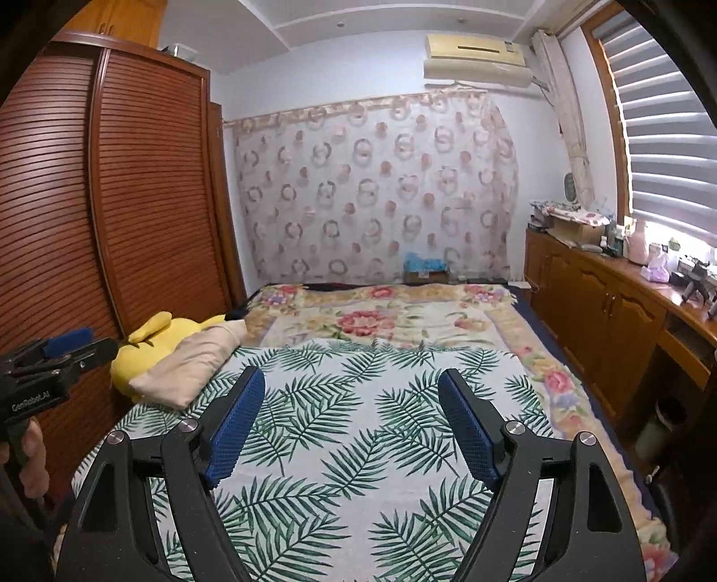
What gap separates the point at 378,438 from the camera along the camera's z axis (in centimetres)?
34.8

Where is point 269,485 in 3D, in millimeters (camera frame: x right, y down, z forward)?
(-103, 237, 278)

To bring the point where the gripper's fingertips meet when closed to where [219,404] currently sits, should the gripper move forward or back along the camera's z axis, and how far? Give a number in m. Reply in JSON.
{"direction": "back", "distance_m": 0.041}

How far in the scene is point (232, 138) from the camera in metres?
1.97

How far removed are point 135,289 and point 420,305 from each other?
1.25 meters

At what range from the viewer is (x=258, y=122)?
1.89m

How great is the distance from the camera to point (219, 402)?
0.09 m

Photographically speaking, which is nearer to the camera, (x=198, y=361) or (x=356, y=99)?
(x=198, y=361)

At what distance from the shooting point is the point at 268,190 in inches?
82.99

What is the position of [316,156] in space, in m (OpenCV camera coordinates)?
(-0.273, -1.104, 1.958)

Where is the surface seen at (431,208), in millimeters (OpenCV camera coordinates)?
(609, -681, 1970)

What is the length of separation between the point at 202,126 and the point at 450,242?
1866 mm

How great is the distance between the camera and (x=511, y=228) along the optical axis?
1899 mm

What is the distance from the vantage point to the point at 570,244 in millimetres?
1268

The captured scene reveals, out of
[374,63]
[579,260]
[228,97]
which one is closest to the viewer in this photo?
[579,260]

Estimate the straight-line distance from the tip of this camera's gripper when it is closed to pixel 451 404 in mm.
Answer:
49

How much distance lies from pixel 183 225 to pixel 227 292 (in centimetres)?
47.9

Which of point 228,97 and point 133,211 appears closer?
point 133,211

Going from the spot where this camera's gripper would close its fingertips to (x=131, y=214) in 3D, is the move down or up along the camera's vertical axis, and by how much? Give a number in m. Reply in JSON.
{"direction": "up", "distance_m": 0.349}

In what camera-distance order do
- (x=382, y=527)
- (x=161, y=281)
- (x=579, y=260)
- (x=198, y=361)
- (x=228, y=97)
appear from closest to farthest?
(x=382, y=527)
(x=198, y=361)
(x=161, y=281)
(x=579, y=260)
(x=228, y=97)

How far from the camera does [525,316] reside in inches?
42.82

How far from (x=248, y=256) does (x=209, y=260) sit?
3.652 ft

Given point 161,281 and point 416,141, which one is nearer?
point 161,281

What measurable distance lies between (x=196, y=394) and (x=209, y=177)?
3.988 ft

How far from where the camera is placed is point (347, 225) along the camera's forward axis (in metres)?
2.13

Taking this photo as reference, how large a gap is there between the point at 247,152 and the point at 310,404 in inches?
89.38

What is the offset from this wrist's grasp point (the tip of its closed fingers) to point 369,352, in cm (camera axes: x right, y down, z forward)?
(3.5, 7.3, 41.6)
